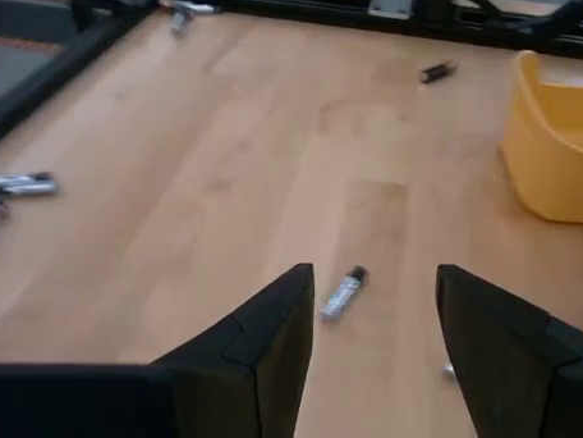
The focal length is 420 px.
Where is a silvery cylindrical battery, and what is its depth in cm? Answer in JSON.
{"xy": [338, 302], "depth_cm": 26.2}
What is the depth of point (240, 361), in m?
0.059
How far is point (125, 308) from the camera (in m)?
0.257
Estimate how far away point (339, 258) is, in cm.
29.4
